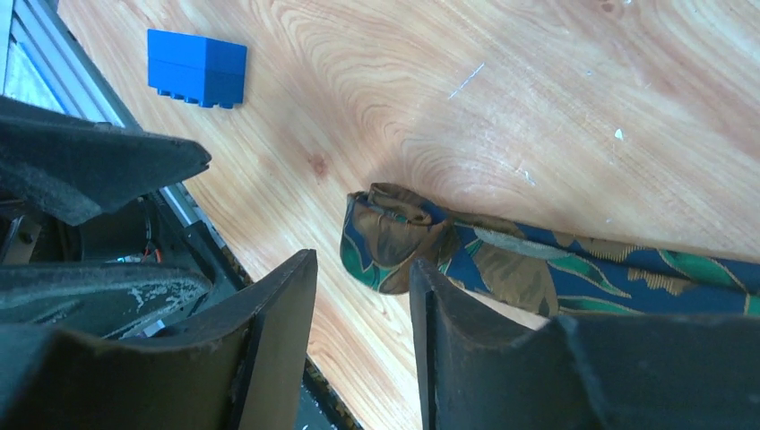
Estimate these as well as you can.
Should a rope on the blue block near (207, 89) be pulled rightwards to centre it in the frame?
yes
If the gripper's lateral error is its position minus the blue block near (207, 89)'s, with rightward positive in the camera view, is that error positive or negative?
positive
